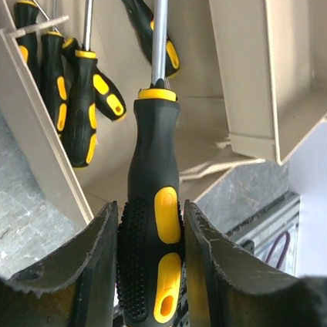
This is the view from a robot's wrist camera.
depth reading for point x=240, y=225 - 579 millimetres
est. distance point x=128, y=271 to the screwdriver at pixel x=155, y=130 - 56 millimetres
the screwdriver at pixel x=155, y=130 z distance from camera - 137 millimetres
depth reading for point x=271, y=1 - 282 millimetres
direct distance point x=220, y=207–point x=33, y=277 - 467 millimetres
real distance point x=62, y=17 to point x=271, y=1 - 186 millimetres
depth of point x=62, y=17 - 182 millimetres
